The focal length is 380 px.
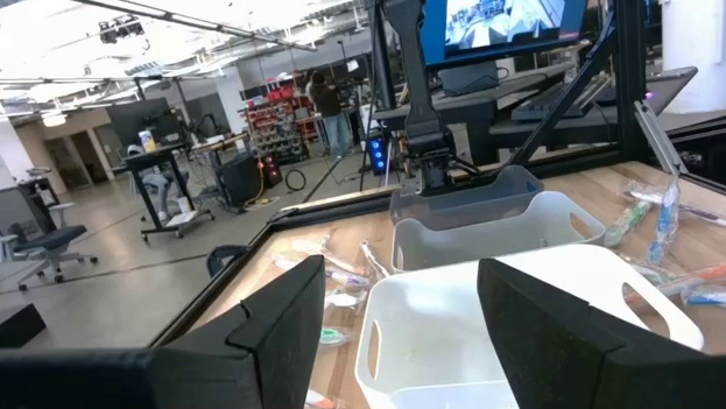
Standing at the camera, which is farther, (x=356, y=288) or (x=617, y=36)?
(x=617, y=36)

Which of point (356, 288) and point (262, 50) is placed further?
point (262, 50)

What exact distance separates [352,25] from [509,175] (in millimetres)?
4648

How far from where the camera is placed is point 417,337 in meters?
0.343

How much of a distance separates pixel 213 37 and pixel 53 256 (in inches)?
113.50

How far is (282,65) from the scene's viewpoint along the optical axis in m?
4.762

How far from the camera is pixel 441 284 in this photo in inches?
12.71

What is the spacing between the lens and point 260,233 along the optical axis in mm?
742

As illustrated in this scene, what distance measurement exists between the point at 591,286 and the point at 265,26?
16.442 ft

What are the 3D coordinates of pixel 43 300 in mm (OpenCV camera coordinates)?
(-2354, 705, 2782)

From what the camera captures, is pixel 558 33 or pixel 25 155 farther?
pixel 25 155

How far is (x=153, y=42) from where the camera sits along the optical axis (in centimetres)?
440.7

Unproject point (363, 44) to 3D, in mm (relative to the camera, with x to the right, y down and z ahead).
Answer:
(2, -2014, 4759)

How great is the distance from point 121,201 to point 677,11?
5.574 metres

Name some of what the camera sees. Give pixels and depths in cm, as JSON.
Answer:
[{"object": "white tray", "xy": [458, 332], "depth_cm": 33.7}]

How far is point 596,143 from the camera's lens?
73.7cm

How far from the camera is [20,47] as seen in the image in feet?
13.373

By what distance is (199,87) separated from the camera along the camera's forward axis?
4.708 m
